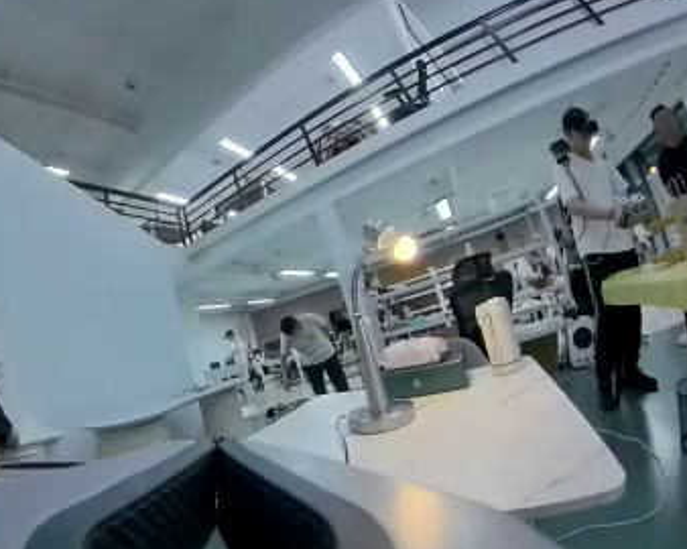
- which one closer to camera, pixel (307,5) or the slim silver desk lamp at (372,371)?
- The slim silver desk lamp at (372,371)
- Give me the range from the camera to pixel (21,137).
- 11.3ft
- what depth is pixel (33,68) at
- 8.7ft
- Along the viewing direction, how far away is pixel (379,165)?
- 11.3ft
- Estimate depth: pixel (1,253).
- 3.4ft
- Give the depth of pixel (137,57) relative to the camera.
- 12.1ft
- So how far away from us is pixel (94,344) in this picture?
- 5.0ft
